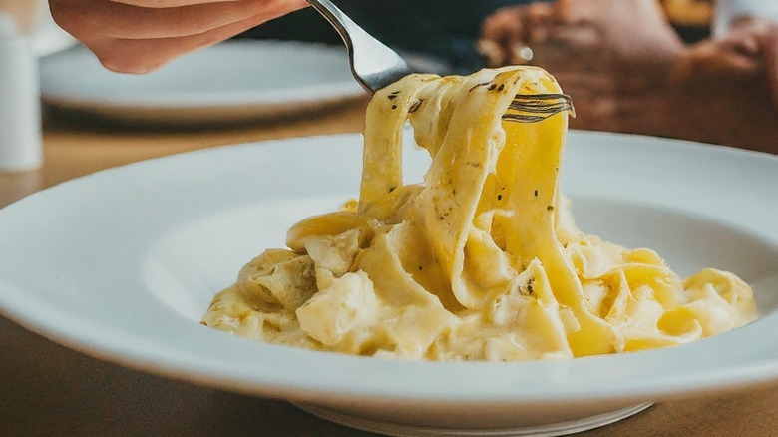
**Question:** For this image, determine the depth of pixel column 476, row 285.
**Answer:** The depth is 51.1 cm.

**Question:** What's the z-distance of the white plate at column 204, row 85 from the camera?
**Answer:** The depth is 97.6 cm.

**Question:** Tell me the distance from the camera to pixel column 3, row 335.
**Answer:** That's 53.4 cm.

**Question:** depth from camera for pixel column 669, row 97
**Answer:** Close to 89.4 cm.

**Question:** Range to pixel column 510, row 353?
**Answer:** It's 47.4 cm away.

**Question:** How far would I have to move to get from the white plate at column 204, row 85 to pixel column 669, row 97 in a straight line?
**Answer:** Around 30.4 cm.

